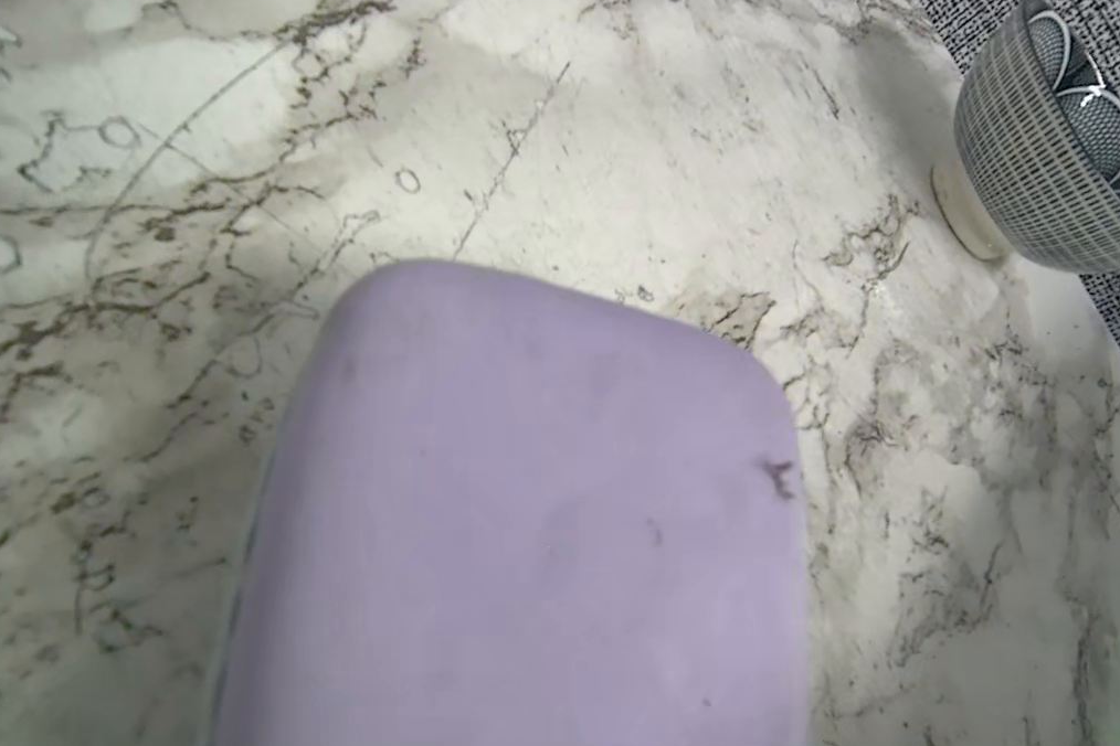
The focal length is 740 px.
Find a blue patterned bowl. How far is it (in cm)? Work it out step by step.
Location: (1065, 147)
Edge pixels: (973, 63), (1101, 271)
Span in pixels = √((1101 - 973)² + (271 - 63)²) = 244 px
Physical span ≈ 9.4 cm
Depth = focal length · physical span / span in pixels = 740 · 9.4 / 244 = 28.5 cm
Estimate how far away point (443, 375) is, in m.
0.080
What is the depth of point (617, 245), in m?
0.182
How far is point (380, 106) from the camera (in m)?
0.153
